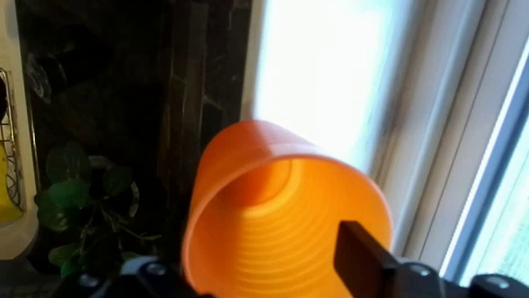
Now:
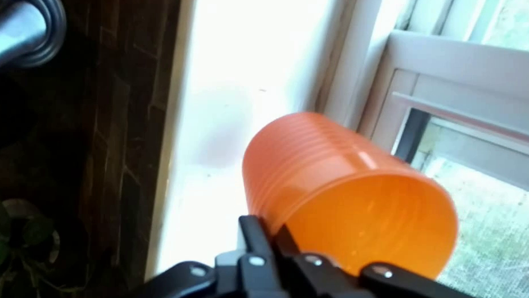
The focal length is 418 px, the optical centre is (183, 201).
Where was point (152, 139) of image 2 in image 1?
[235, 47]
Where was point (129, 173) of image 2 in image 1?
[209, 102]
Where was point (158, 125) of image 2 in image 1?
[241, 28]
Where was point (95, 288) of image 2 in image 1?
[176, 236]
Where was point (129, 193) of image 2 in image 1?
[210, 124]
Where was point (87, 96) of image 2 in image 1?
[162, 45]
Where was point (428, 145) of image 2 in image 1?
out of view
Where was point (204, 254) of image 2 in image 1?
hidden
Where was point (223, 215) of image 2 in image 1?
[321, 111]
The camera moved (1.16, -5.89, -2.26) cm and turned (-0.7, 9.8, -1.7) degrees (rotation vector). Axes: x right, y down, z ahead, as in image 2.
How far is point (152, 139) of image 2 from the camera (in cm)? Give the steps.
Same point in image 1: (235, 47)
Lens distortion: small
With the camera's turn undone = (235, 47) rotated by (0.7, -9.8, 1.7) degrees = (168, 43)
Disparity in y = 43 - 139 = -96 px
Pixels from centre = 43 - 201 = -158 px
Depth = (focal length * move down - pixels from centre * move ahead) / disparity = (418 * (-5.89) - (-158) * (-2.26)) / (-96) = (-2462.02 - 357.08) / (-96) = -2819.1 / (-96) = 29.4 cm
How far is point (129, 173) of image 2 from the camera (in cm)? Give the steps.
Same point in image 1: (209, 102)
Lens distortion: small
With the camera's turn undone = (209, 102) rotated by (0.7, -9.8, 1.7) degrees = (140, 96)
Disparity in y = 96 - 173 = -77 px
Pixels from centre = 96 - 201 = -105 px
Depth = (focal length * move down - pixels from centre * move ahead) / disparity = (418 * (-5.89) - (-105) * (-2.26)) / (-77) = (-2462.02 - 237.3) / (-77) = -2699.32 / (-77) = 35.1 cm
